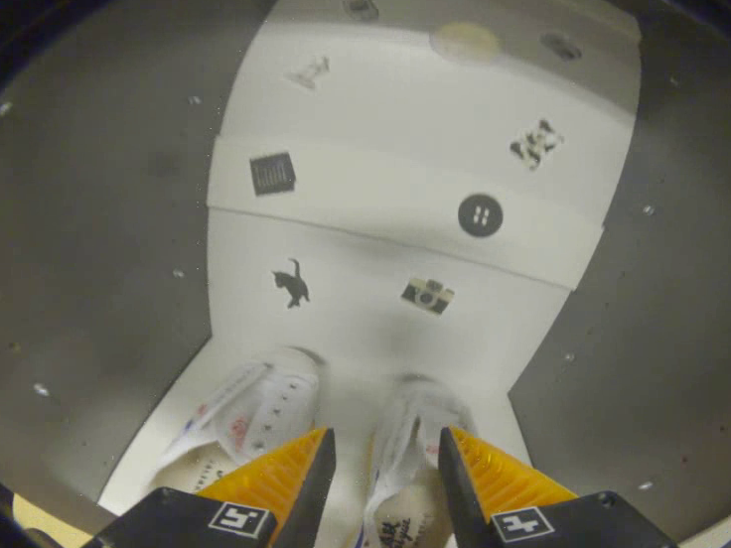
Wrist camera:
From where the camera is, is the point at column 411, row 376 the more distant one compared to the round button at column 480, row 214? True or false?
true
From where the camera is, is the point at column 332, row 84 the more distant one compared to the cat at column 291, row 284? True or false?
false
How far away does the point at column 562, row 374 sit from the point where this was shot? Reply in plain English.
The estimated depth of the point at column 562, row 374 from the camera is 233 mm.
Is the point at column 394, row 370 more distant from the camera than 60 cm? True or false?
false
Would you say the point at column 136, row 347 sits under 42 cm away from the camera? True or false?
true
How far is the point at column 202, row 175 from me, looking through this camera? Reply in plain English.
The point at column 202, row 175 lies at roughly 234 mm from the camera.
